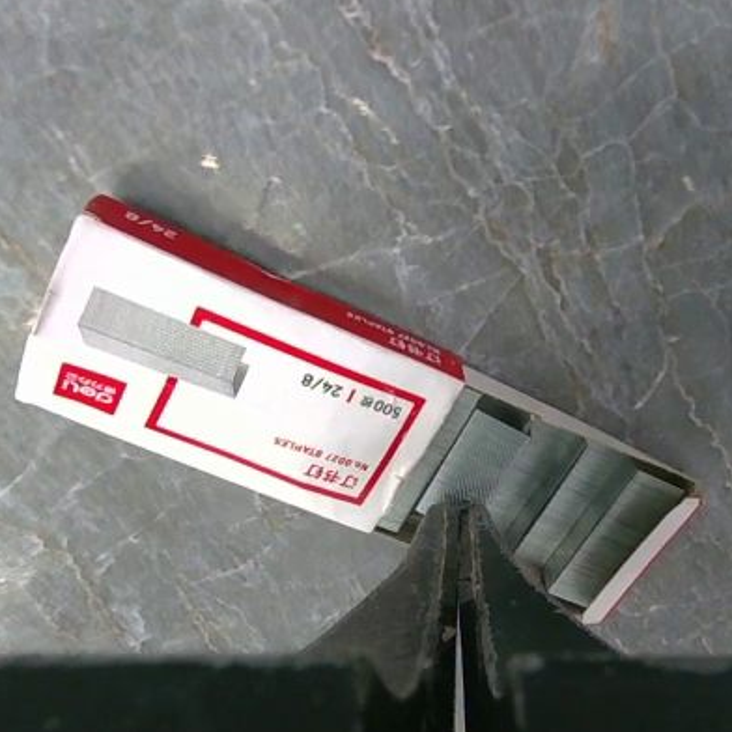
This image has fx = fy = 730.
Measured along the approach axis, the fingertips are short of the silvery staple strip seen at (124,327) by 1.0 centimetres.
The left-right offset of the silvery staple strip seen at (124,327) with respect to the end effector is 5.5 centimetres to the left.
